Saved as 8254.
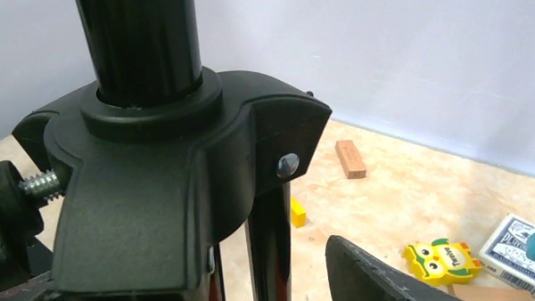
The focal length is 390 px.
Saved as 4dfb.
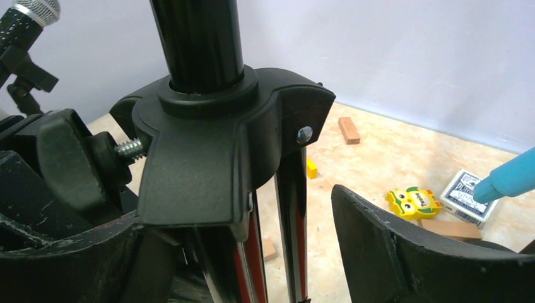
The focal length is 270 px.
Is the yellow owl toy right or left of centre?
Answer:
Right
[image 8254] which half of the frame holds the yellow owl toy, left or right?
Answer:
Right
